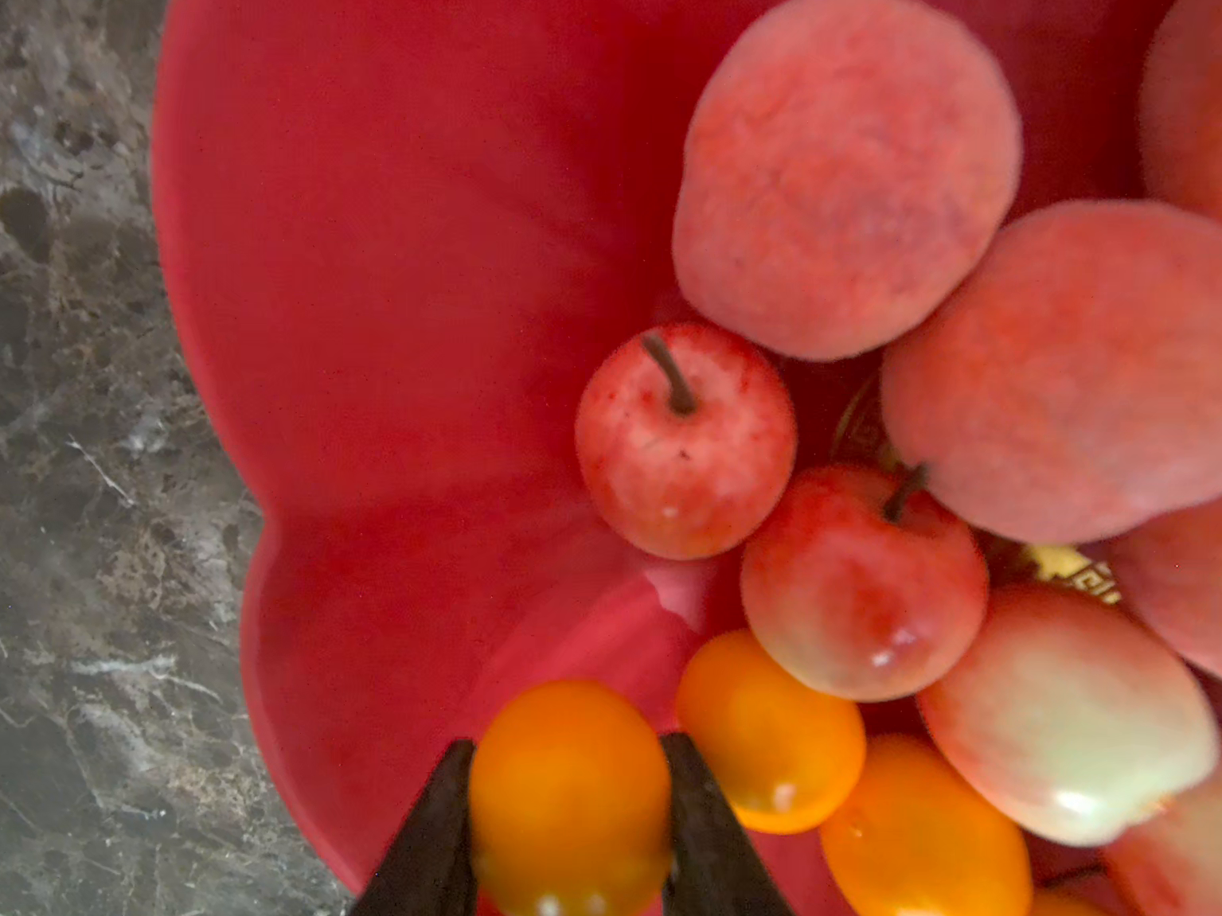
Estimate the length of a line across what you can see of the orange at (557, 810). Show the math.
True size: about 2.8 cm
Edges: (470, 811), (669, 809)
Apparent size = sqrt((669 - 470)^2 + (811 - 809)^2) = 199 px
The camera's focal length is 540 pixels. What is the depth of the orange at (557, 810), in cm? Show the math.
Distance from the camera = focal length * true size / apparent size = 540 * 2.8 / 199 = 7.6 cm
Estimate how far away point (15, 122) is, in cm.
12.8
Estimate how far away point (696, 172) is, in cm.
6.6
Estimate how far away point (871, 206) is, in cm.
5.9
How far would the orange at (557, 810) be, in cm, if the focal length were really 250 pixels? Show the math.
Distance from the camera = focal length * true size / apparent size = 250 * 2.8 / 199 = 3.5 cm
